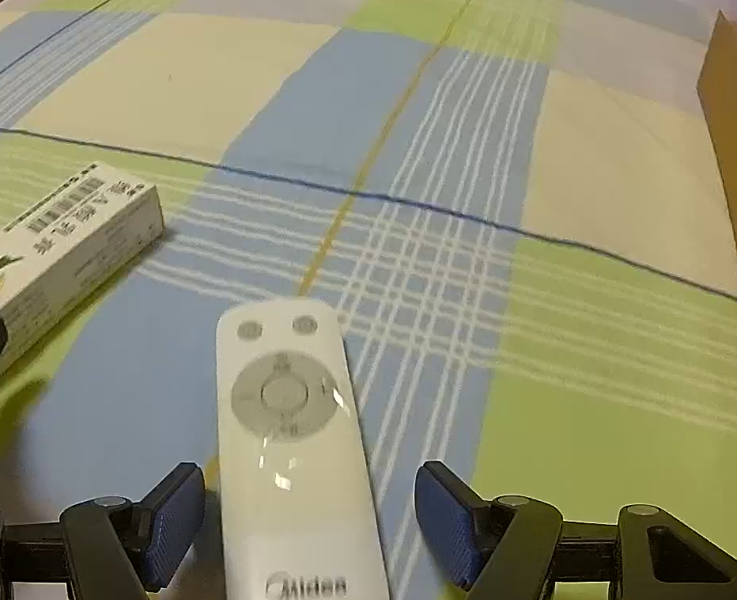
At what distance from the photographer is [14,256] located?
189 mm

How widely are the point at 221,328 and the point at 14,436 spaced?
81mm

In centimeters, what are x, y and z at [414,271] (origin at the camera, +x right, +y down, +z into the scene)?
(1.8, -1.1, 23.0)

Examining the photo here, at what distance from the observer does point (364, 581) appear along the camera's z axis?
0.138m

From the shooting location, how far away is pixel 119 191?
214 mm

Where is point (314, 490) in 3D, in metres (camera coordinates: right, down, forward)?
(-0.014, 0.051, 0.152)

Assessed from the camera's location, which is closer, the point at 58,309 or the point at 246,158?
the point at 58,309

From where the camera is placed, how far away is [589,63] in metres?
0.373

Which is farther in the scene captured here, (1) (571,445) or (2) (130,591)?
(1) (571,445)

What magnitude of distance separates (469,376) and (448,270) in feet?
0.163

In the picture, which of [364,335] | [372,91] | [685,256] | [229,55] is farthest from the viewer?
[229,55]

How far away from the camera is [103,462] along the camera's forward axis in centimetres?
16.6

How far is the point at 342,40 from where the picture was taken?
367 millimetres

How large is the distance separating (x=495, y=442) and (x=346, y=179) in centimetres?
14.0

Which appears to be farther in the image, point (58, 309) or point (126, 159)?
point (126, 159)

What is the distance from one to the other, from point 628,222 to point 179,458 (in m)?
0.221

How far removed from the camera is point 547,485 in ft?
0.566

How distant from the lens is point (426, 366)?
201mm

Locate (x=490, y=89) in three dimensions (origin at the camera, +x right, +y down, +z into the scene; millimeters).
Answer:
(74, -125, 332)

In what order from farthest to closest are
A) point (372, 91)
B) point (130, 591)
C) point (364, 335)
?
point (372, 91), point (364, 335), point (130, 591)

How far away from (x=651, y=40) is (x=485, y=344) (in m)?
0.375

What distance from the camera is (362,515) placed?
14.9 cm

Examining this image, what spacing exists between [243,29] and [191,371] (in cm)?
28.4
